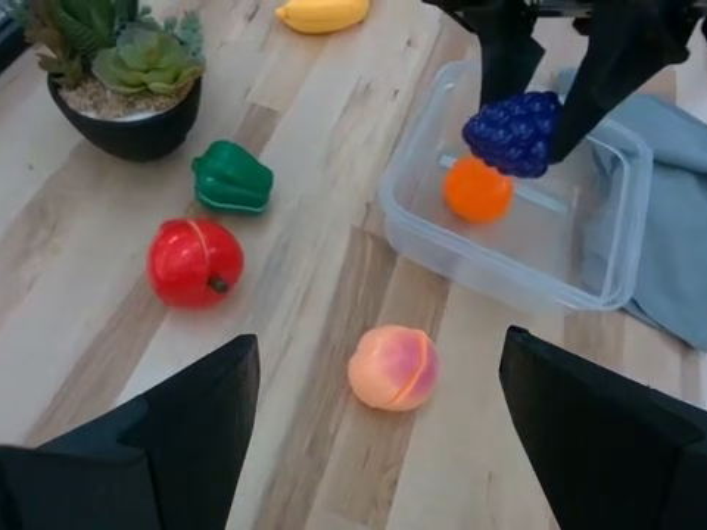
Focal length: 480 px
lens-to-spot at (127, 320) distance ... 30.2 cm
range to the spot at (259, 177) ... 33.6 cm
closer to viewer the spot at (631, 198) vs the spot at (159, 367) ... The spot at (159, 367)
measured depth of the spot at (581, 227) ... 39.9 cm
the spot at (675, 192) distance from viewpoint ... 40.5 cm
estimated depth of the spot at (704, 308) ... 37.2 cm
line length the spot at (675, 192) to the spot at (159, 367) ... 42.3 cm
the spot at (127, 320) ↔ the spot at (631, 198) distance ... 35.6 cm
